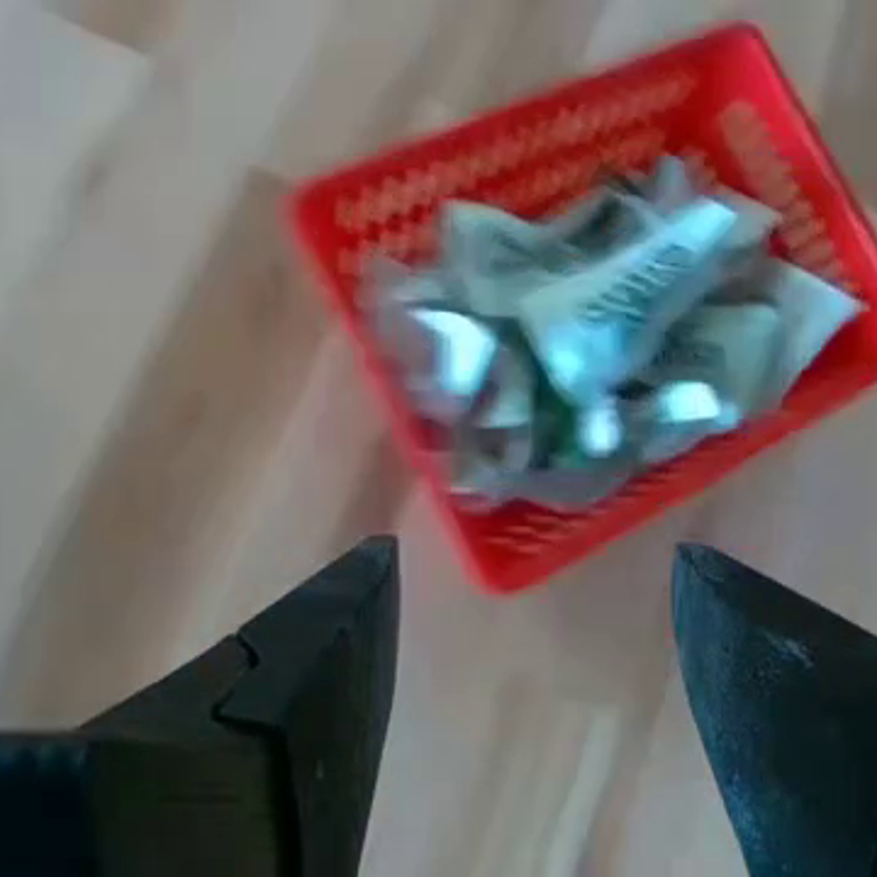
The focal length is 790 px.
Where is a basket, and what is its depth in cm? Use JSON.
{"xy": [700, 101], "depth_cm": 25.4}
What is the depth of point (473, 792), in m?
0.236
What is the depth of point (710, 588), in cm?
9.1
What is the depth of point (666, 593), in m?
0.262
